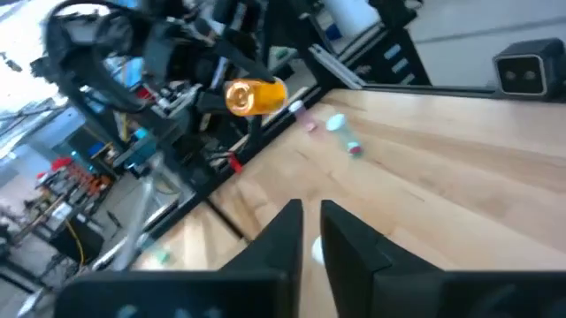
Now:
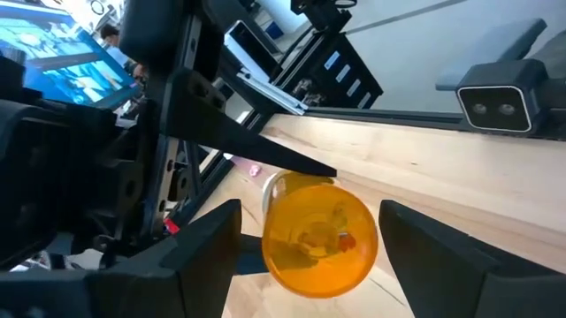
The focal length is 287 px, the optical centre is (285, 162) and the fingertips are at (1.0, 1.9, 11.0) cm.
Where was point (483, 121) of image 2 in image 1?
[511, 87]
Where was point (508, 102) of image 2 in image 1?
[532, 69]
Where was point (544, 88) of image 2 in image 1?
[559, 62]
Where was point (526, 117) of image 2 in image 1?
[543, 81]
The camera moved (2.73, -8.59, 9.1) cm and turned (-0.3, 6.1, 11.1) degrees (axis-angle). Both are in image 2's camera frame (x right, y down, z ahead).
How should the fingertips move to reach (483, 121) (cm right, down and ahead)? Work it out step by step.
Same point in image 1: (511, 87)
Lens distortion: small
With the camera's turn undone = (511, 87) rotated by (0.3, -6.1, -11.1) degrees = (449, 54)
Shift in y = 54 - 121 = -67 px
Pixels from centre = 54 - 162 = -108 px
Depth = (focal length * move down - pixels from centre * move ahead) / shift = (287 * (-8.59) - (-108) * 9.1) / (-67) = (-2465.33 - (-982.8)) / (-67) = -1482.53 / (-67) = 22.1 cm
Right of the camera ~ 15.4 cm
Down from the camera ~ -3.2 cm
From the fingertips = (right, down, depth) - fingertips = (15.4, -3.2, 22.1) - (1.0, 1.9, 11.0) = (14.4, -5.1, 11.1) cm
Between the fingers? no
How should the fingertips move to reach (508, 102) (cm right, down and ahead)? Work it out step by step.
Same point in image 1: (532, 69)
Lens distortion: small
With the camera's turn undone = (532, 69) rotated by (0.3, -6.1, -11.1) degrees = (463, 35)
Shift in y = 35 - 102 = -67 px
Pixels from centre = 35 - 162 = -127 px
Depth = (focal length * move down - pixels from centre * move ahead) / shift = (287 * (-8.59) - (-127) * 9.1) / (-67) = (-2465.33 - (-1155.7)) / (-67) = -1309.63 / (-67) = 19.5 cm
Right of the camera ~ 15.4 cm
Down from the camera ~ -4.1 cm
From the fingertips = (right, down, depth) - fingertips = (15.4, -4.1, 19.5) - (1.0, 1.9, 11.0) = (14.4, -6.0, 8.5) cm
Between the fingers? no
